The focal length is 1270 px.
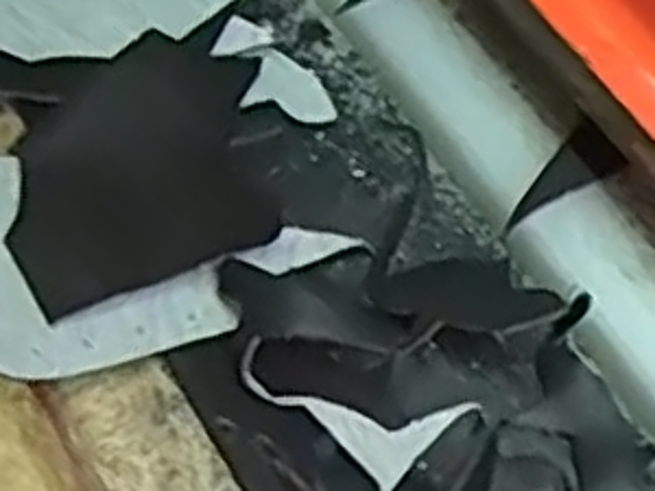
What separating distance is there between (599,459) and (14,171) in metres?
0.251

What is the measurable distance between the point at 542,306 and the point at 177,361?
0.136 meters

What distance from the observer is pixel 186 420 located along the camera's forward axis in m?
0.474

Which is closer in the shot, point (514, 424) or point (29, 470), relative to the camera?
point (29, 470)

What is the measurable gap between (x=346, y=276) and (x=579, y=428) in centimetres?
11.0

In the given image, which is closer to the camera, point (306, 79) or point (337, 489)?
point (337, 489)

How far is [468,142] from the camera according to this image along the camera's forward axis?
53.2 centimetres

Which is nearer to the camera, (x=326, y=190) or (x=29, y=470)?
(x=29, y=470)

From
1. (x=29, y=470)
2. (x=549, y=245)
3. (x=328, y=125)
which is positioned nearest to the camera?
(x=29, y=470)

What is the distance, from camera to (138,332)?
0.474 meters

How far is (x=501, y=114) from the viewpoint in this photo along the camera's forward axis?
52.6 centimetres

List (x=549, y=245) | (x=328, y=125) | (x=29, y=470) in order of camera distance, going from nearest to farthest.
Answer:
(x=29, y=470)
(x=549, y=245)
(x=328, y=125)

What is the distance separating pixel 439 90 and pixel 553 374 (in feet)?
0.421

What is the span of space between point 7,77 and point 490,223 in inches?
8.03

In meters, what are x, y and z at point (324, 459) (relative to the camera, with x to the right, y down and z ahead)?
(-0.001, 0.077, 0.470)

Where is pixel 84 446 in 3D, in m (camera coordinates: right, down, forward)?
(-0.086, 0.071, 0.463)

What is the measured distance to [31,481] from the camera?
429 mm

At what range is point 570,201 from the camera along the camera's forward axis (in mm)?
494

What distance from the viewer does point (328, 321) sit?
1.624ft

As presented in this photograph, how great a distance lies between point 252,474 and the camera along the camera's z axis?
464 mm

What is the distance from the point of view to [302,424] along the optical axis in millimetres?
476

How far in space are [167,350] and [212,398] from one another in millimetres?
25

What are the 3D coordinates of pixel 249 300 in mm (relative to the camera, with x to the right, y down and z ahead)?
(-29, 21, 489)
